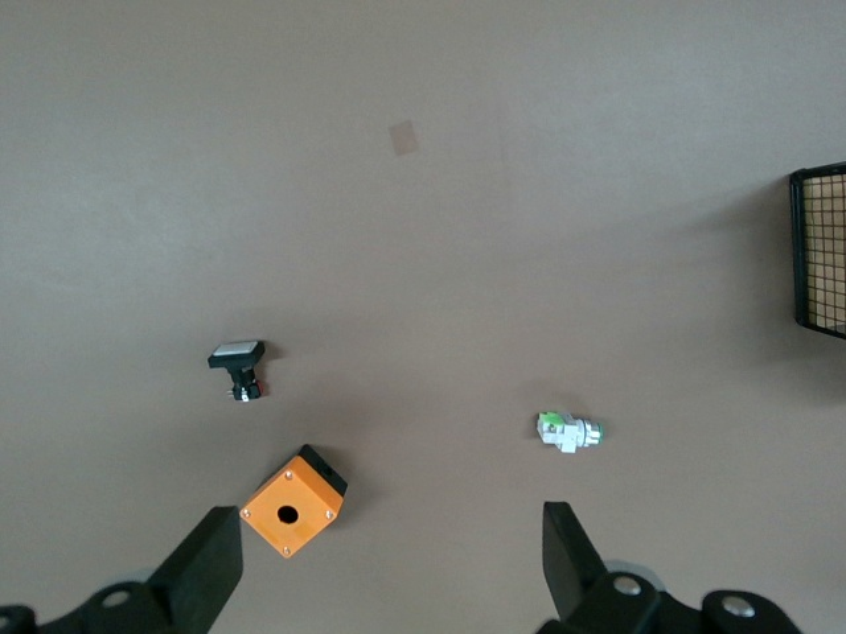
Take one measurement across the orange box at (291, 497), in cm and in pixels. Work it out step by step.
Real size: about 7.6 cm
Edge pixels: (270, 476), (323, 529)
Apparent size = sqrt((323 - 270)^2 + (529 - 476)^2) = 75 px
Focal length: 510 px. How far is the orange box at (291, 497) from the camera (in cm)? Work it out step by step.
Depth = focal length * real size / apparent size = 510 * 7.6 / 75 = 51.7 cm
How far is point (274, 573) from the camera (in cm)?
61.3
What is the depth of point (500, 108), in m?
0.49
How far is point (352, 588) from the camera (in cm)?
61.4
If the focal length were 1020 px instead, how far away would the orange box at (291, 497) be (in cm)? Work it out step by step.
Depth = focal length * real size / apparent size = 1020 * 7.6 / 75 = 103.4 cm
